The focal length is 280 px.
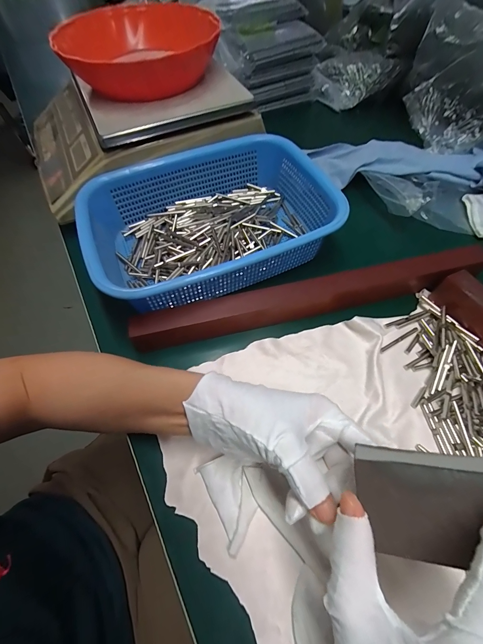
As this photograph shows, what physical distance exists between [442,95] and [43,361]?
2.168 ft

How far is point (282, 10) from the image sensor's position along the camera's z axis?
0.51 meters

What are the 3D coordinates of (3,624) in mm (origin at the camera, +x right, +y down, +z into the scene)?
(-138, 176, 164)

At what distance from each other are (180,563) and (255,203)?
422mm

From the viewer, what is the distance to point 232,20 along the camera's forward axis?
1.569 feet

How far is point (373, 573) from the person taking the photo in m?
0.14

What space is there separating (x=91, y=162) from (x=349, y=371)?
1.285 feet

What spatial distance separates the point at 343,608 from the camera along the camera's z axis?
0.14m

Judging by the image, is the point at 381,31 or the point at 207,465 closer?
the point at 207,465

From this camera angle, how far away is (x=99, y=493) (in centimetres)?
39.2

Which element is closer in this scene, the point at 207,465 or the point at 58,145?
the point at 207,465

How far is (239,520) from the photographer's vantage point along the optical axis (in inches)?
8.92

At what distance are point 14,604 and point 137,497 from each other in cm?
24.8

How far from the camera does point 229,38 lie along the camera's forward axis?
0.50 meters

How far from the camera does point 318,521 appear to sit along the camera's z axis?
0.17 metres

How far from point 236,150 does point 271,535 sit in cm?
43.5

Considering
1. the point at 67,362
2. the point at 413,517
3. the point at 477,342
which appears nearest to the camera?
the point at 413,517

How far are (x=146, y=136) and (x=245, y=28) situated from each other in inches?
14.25

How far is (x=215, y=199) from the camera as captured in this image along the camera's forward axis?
40.6 cm

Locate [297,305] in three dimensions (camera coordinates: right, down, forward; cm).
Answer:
(6.1, -1.8, 31.2)

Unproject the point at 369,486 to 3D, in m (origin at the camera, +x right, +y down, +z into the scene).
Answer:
(0.071, 0.091, 0.157)

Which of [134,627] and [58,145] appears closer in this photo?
[134,627]

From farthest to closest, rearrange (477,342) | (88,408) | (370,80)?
(370,80), (477,342), (88,408)
